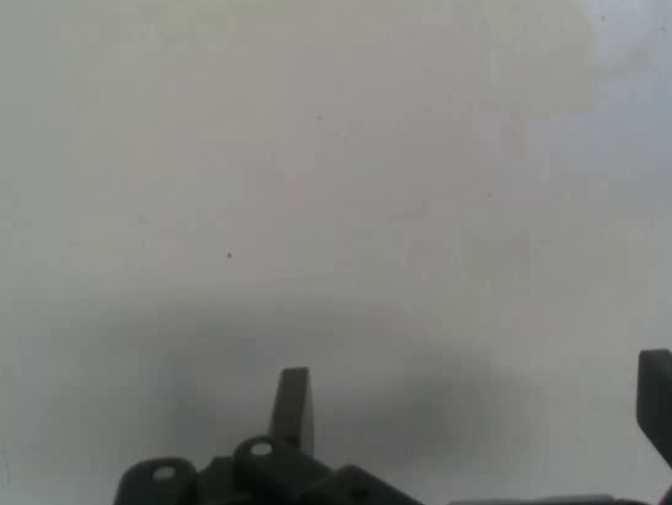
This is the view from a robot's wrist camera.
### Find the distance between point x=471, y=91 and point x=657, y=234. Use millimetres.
87 millimetres.

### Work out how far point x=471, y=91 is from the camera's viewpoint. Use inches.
10.4 inches.

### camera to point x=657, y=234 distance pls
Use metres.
0.276 metres.

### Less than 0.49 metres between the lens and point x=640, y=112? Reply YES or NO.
YES.

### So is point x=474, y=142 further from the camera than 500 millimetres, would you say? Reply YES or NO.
NO.

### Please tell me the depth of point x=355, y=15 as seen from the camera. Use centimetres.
26.0 centimetres.

